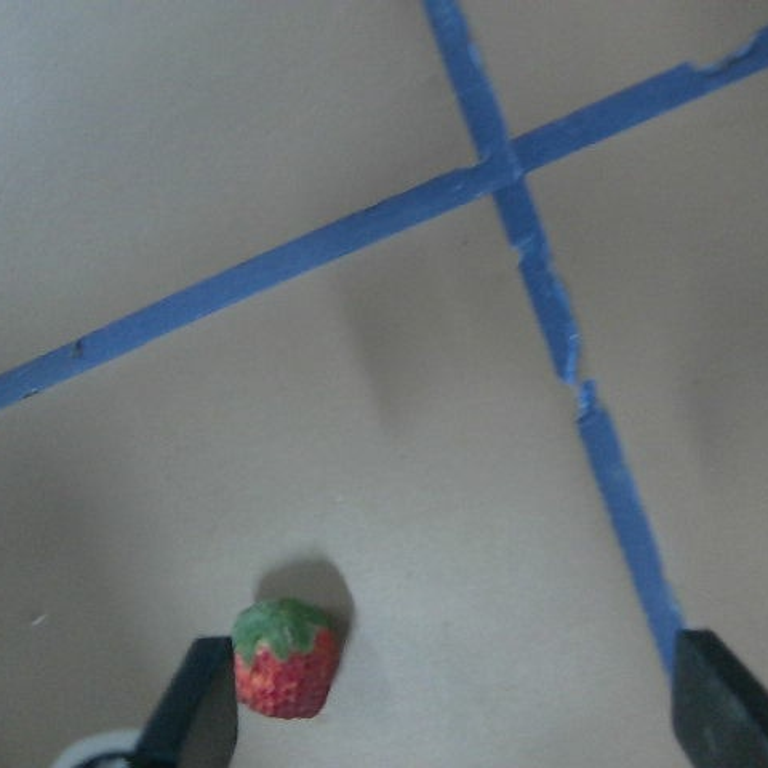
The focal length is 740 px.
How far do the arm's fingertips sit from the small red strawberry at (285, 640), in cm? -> about 6.7 cm
